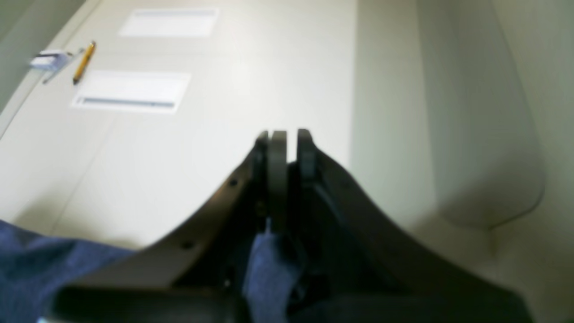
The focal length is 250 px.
spatial distance the yellow pencil seen at (84, 61) to the spot at (332, 69):
20.9 inches
sensor-to-yellow pencil seen at (84, 61) distance:
20.7 inches
depth at the spot at (14, 18):
20.3 inches
dist the spot at (379, 50) to the spot at (329, 15):
5.8 inches
closer: the spot at (111, 172) or the spot at (215, 224):
the spot at (215, 224)
the spot at (329, 15) camera range:
20.4 inches
